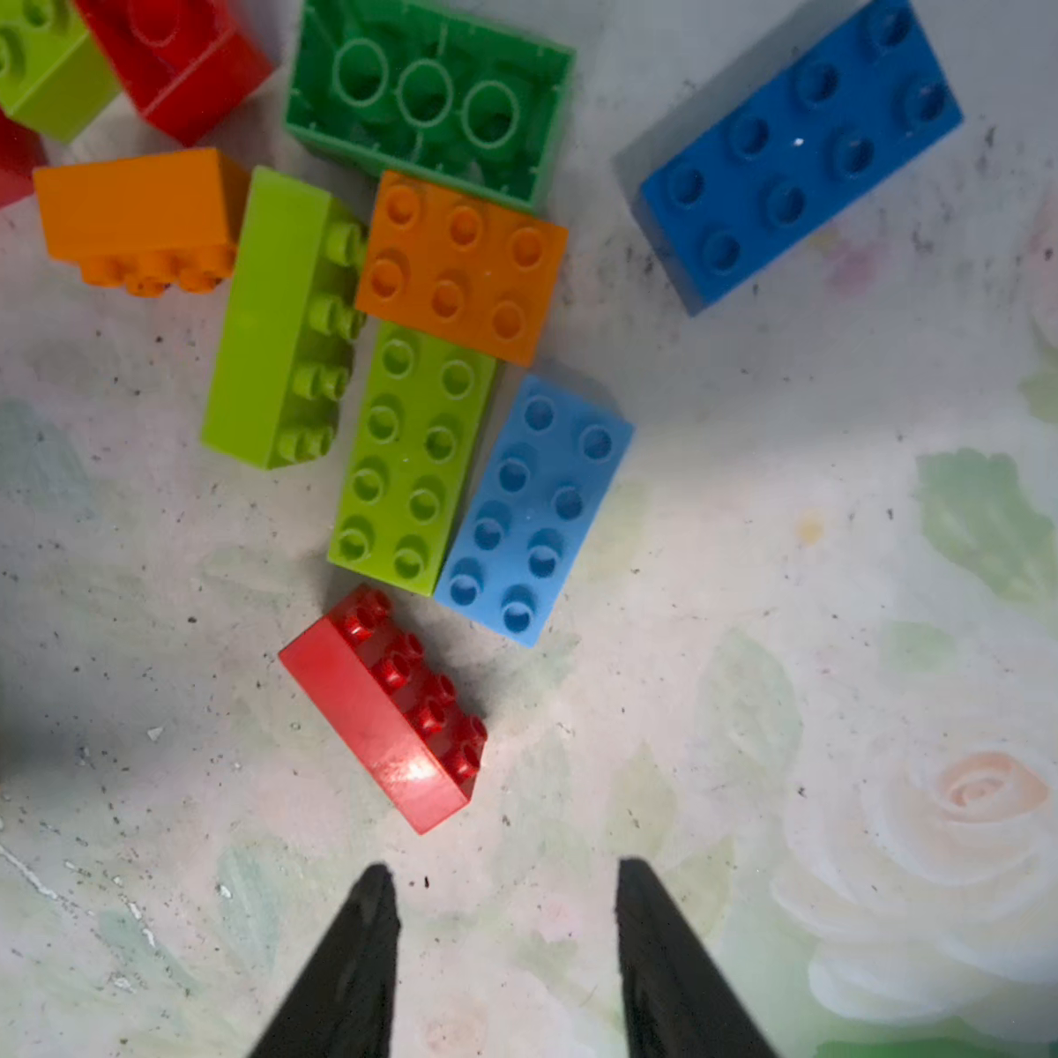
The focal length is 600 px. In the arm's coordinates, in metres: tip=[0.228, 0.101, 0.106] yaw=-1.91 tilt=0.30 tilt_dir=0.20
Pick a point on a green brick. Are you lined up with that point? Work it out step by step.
Green brick: at (428, 93)
Spot straight below the gripper: (544, 649)
Error right in the image ≈ -0.029 m
Error up in the image ≈ 0.138 m
Image right, in the arm's axes = (cos(yaw), sin(yaw)) = (cos(-1.91), sin(-1.91)) = (-0.333, -0.943)
Image up, in the arm's axes = (-sin(yaw), cos(yaw)) = (0.943, -0.333)
Move = error right × image right + error up × image up = -0.029 × (-0.333, -0.943) + 0.138 × (0.943, -0.333) = (0.140, -0.019) m
New position = tip + move = (0.228, 0.101) + (0.140, -0.019) = (0.368, 0.082) m
Length of the move = √(0.140² + (-0.019)²) = 0.141 m
Lined up (within 0.02 m)? 0.141 ≥ 0.02, so no
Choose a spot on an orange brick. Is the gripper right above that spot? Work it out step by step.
Orange brick: at (463, 262)
Spot straight below the gripper: (544, 649)
Error right in the image ≈ -0.020 m
Error up in the image ≈ 0.102 m
Image right, in the arm's axes = (cos(yaw), sin(yaw)) = (cos(-1.91), sin(-1.91)) = (-0.333, -0.943)
Image up, in the arm's axes = (-sin(yaw), cos(yaw)) = (0.943, -0.333)
Move = error right × image right + error up × image up = -0.020 × (-0.333, -0.943) + 0.102 × (0.943, -0.333) = (0.103, -0.015) m
New position = tip + move = (0.228, 0.101) + (0.103, -0.015) = (0.331, 0.086) m
Length of the move = √(0.103² + (-0.015)²) = 0.104 m
Lined up (within 0.02 m)? 0.104 ≥ 0.02, so no
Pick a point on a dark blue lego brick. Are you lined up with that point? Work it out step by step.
Dark blue lego brick: at (857, 108)
Spot straight below the gripper: (544, 649)
Error right in the image ≈ 0.069 m
Error up in the image ≈ 0.132 m
Image right, in the arm's axes = (cos(yaw), sin(yaw)) = (cos(-1.91), sin(-1.91)) = (-0.333, -0.943)
Image up, in the arm's axes = (-sin(yaw), cos(yaw)) = (0.943, -0.333)
Move = error right × image right + error up × image up = 0.069 × (-0.333, -0.943) + 0.132 × (0.943, -0.333) = (0.101, -0.109) m
New position = tip + move = (0.228, 0.101) + (0.101, -0.109) = (0.329, -0.008) m
Length of the move = √(0.101² + (-0.109)²) = 0.149 m
Lined up (within 0.02 m)? 0.149 ≥ 0.02, so no
